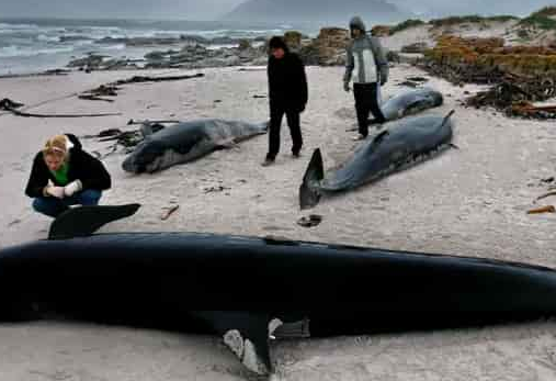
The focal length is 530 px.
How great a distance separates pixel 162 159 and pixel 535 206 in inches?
200

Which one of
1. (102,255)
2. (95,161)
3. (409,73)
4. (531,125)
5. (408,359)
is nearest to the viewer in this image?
(408,359)

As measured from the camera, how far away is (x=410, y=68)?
61.9 feet

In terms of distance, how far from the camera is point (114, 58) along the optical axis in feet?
100

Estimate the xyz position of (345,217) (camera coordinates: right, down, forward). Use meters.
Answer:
(0.74, 0.29, 5.77)

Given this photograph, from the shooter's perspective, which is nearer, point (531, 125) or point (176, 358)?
point (176, 358)

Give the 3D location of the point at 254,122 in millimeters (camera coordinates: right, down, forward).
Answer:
(-464, -1387, 10829)

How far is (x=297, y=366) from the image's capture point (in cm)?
344

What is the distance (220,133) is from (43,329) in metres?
5.56

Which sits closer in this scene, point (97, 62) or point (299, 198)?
point (299, 198)

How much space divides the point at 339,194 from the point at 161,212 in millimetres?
2092

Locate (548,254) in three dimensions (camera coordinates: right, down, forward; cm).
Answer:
(235, 55, 458)

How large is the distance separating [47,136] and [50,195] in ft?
18.9

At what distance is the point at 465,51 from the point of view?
1885 centimetres

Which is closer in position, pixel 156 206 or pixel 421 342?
pixel 421 342

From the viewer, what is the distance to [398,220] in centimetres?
561

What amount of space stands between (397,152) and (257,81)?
11.1 m

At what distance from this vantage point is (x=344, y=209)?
6.02m

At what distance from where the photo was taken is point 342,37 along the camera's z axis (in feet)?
105

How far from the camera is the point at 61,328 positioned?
3998 mm

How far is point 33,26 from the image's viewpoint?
76495 millimetres

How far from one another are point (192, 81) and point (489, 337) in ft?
52.3

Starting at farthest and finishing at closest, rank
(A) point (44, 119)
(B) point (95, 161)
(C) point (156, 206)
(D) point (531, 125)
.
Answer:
(A) point (44, 119), (D) point (531, 125), (C) point (156, 206), (B) point (95, 161)
